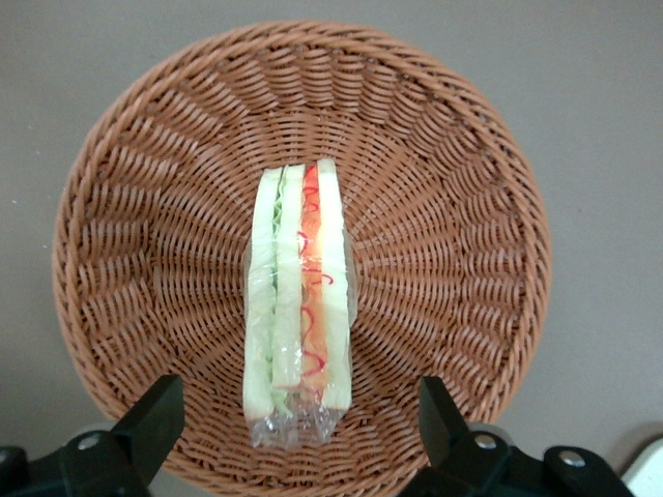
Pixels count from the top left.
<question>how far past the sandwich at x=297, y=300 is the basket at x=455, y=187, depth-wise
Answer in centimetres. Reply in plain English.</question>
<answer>Around 7.9 centimetres deeper.</answer>
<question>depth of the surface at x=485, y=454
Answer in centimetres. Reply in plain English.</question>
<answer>Estimated at 9.9 centimetres.</answer>
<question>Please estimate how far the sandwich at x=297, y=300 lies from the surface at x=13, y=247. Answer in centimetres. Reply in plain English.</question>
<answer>It's about 23.5 centimetres.</answer>
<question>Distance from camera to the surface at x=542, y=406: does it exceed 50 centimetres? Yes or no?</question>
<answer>No</answer>
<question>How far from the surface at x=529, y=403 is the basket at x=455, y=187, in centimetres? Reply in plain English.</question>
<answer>Close to 18.0 centimetres.</answer>
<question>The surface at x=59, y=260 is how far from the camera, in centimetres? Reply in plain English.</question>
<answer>Approximately 23.6 centimetres.</answer>
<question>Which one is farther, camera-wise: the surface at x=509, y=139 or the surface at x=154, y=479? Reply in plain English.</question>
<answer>the surface at x=154, y=479</answer>
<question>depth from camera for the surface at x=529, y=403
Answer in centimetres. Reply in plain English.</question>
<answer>31.0 centimetres from the camera.</answer>
